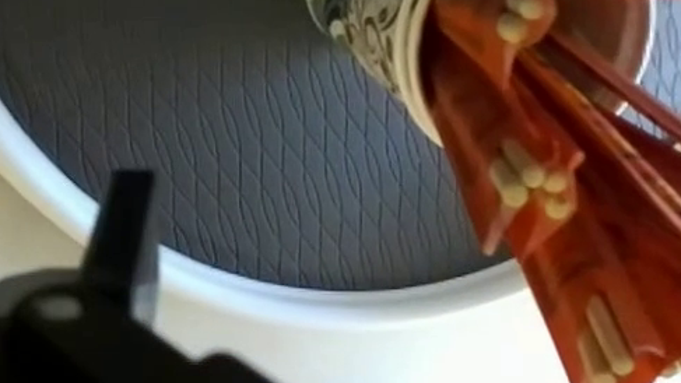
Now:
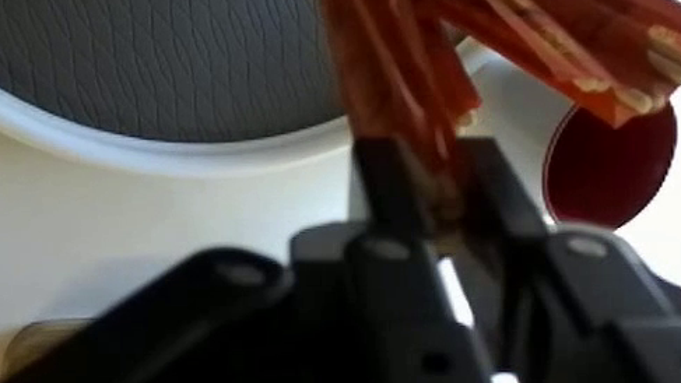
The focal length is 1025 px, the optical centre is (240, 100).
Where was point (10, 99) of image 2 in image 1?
hidden
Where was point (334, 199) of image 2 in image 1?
[462, 360]
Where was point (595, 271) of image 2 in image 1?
on the gripper
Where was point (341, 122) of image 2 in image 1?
[479, 278]
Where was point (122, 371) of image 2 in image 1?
on the gripper
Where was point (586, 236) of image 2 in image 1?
on the gripper
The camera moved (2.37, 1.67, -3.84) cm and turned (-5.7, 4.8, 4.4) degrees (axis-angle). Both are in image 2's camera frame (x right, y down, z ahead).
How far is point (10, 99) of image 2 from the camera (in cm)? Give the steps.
In image 1: hidden, so can't triangulate
Depth by eye ≈ 46.7 cm
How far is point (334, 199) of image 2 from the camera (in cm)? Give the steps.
In image 1: (462, 360)
Lens distortion: small
With the camera's turn undone = (462, 360) rotated by (5.7, -4.8, -4.4) degrees = (385, 237)
Disparity in x = 385 − 334 = 51 px
Pixels from centre = 385 − 240 = 145 px
Depth = (focal length × move right − pixels from centre × move ahead) ÷ disparity = (1025 × 2.37 − 145 × (-3.84)) ÷ 51 = (2429.25 − (-556.8)) ÷ 51 = 2986.05 ÷ 51 = 58.6 cm
